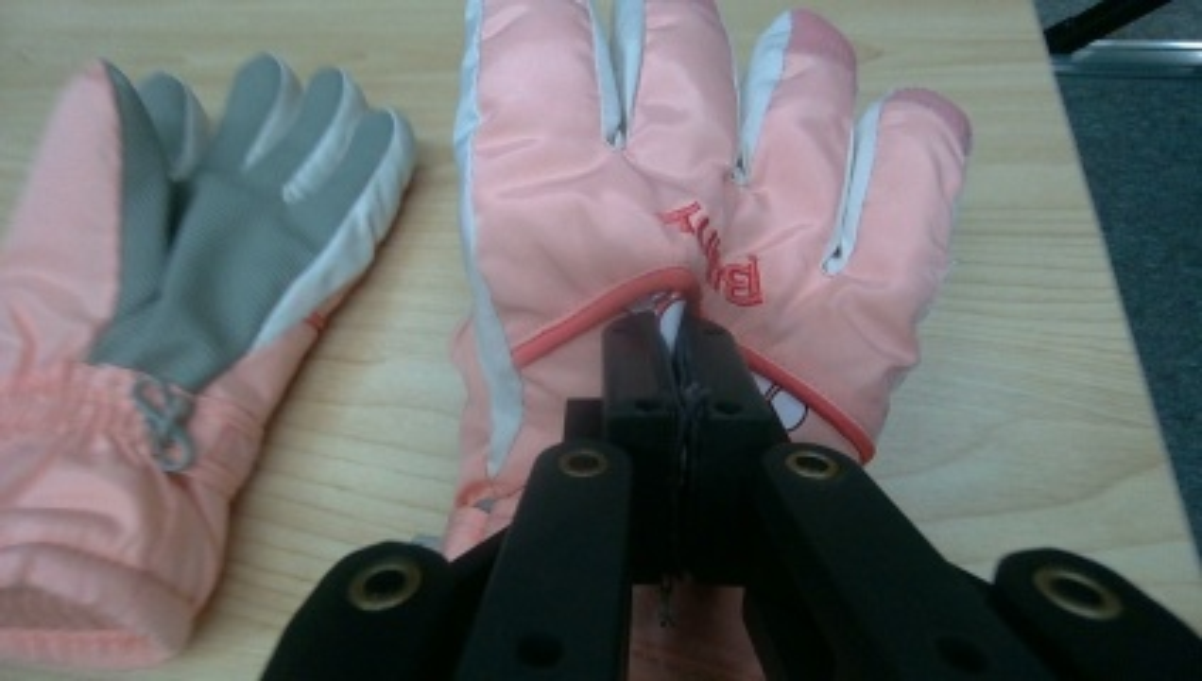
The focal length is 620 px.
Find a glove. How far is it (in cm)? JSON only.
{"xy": [664, 188], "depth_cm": 12.5}
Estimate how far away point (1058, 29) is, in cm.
105.4
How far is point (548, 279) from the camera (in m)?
0.12
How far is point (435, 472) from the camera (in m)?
0.18
